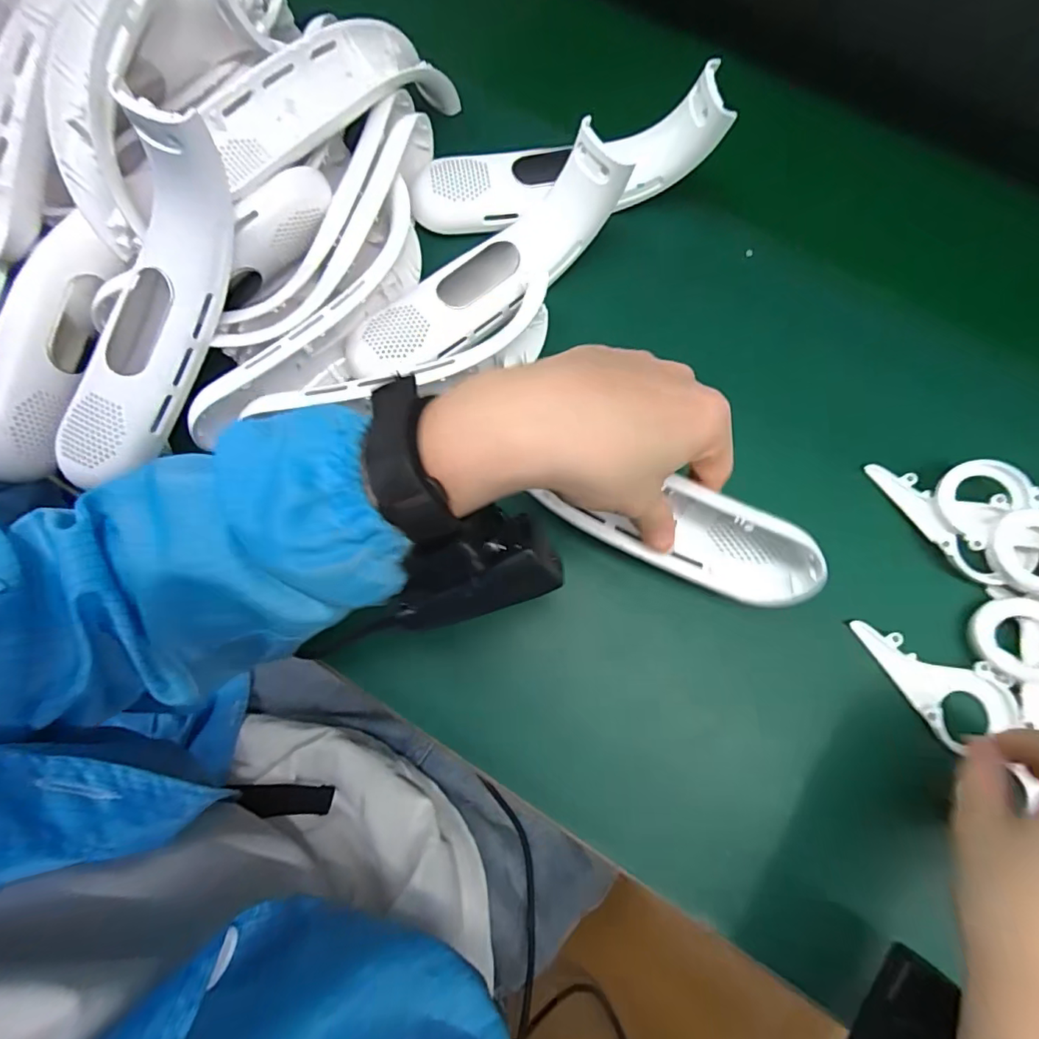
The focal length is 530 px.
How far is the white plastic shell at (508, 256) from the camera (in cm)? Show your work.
Edges: (374, 381), (614, 158)
Physical size ~ 19.9 cm
Apparent size = sqrt((614 - 374)**2 + (381 - 158)**2) = 328 px
Distance from the camera = focal length * physical size / apparent size = 530 * 19.9 / 328 = 32.2 cm
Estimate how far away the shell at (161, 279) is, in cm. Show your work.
Edges: (189, 110), (121, 473)
Physical size ~ 19.5 cm
Apparent size = sqrt((189 - 121)**2 + (473 - 110)**2) = 369 px
Distance from the camera = focal length * physical size / apparent size = 530 * 19.5 / 369 = 28.0 cm
